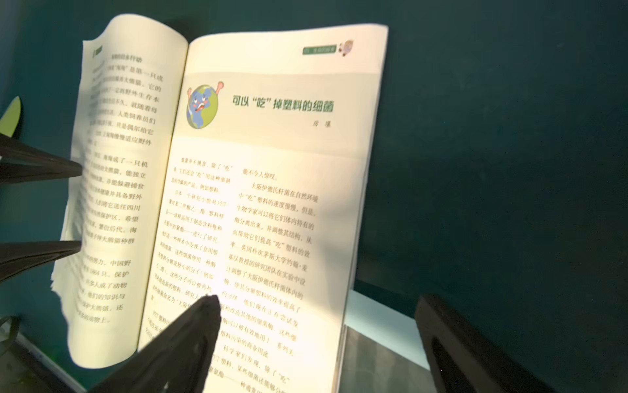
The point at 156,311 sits 191 millimeters from the camera.
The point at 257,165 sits 164 millimeters from the camera.
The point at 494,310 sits 113 millimeters from the camera.
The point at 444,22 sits 133 millimeters from the camera.
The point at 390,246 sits 133 millimeters from the camera.
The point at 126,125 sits 177 millimeters from the camera.
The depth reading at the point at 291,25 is 167 millimeters.
